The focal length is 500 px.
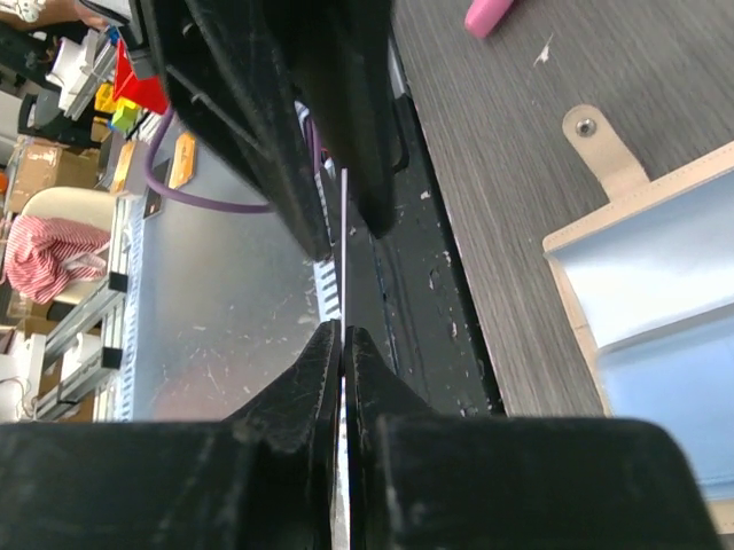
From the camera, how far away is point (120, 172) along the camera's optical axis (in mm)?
755

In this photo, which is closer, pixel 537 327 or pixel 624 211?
pixel 624 211

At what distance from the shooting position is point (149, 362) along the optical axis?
0.604 m

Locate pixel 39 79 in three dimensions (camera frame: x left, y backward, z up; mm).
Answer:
(821, -1207, 490)

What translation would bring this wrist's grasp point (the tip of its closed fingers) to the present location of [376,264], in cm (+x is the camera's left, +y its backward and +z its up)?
(-1.5, -23.3, 2.6)

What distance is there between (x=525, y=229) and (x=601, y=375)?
9.8 centimetres

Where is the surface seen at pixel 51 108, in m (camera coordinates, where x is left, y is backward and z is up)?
(0.981, -1.497, 0.518)

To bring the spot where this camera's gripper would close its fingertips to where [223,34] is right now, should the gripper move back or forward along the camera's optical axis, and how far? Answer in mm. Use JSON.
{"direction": "back", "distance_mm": 25}

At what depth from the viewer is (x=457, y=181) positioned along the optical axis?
354mm

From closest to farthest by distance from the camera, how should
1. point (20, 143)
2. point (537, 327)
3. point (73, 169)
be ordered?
point (537, 327) < point (73, 169) < point (20, 143)

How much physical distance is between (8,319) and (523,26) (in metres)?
3.880

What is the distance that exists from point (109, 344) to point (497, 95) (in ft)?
2.058

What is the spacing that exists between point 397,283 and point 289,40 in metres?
0.217

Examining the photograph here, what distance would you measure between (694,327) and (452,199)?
170 mm

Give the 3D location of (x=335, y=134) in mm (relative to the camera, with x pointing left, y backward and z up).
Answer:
(11, -173, 49)

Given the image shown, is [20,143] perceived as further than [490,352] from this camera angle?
Yes

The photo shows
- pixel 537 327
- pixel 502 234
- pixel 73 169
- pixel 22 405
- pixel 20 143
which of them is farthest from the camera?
pixel 20 143

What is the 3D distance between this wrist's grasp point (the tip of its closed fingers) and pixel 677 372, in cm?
17.0

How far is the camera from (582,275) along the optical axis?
26.1 cm

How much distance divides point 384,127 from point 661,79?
207 millimetres

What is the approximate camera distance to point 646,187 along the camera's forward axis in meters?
0.263

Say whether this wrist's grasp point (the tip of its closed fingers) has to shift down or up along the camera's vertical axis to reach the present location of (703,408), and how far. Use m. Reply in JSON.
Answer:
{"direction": "down", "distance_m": 0.041}

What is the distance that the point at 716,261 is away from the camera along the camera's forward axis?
23.1 cm

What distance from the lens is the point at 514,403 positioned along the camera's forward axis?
0.931ft

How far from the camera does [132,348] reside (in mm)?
646

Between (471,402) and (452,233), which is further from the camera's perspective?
(452,233)

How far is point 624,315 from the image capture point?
25.1 centimetres
